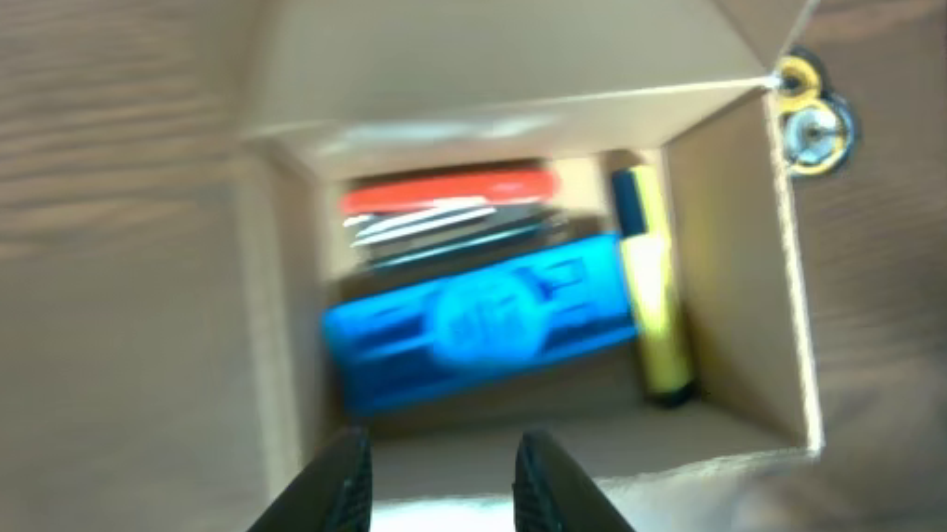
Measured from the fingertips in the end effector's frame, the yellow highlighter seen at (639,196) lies 3.8 in to the right, 1.4 in down and 8.0 in forward.
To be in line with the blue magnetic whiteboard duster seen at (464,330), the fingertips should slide 0.5 in to the right.
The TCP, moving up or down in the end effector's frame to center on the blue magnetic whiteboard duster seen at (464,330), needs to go 3.4 in down.
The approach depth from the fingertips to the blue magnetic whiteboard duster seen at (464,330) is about 6.5 in.
